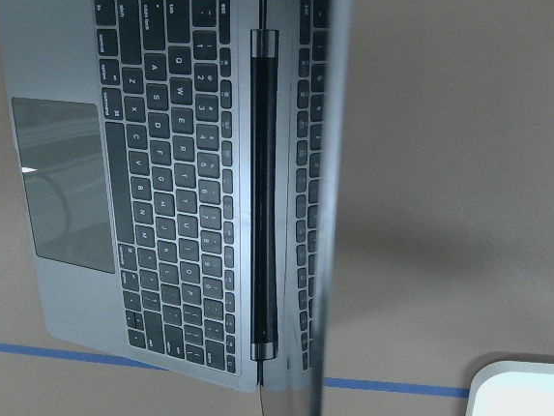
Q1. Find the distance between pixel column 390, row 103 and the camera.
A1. 31.8 cm

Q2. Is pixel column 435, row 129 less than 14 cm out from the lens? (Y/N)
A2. N

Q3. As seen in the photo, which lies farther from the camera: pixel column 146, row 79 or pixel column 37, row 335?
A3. Pixel column 37, row 335

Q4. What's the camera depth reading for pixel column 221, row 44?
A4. 25.9 cm

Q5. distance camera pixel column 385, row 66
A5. 31.1 cm

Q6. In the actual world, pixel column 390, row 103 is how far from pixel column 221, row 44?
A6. 12.8 cm

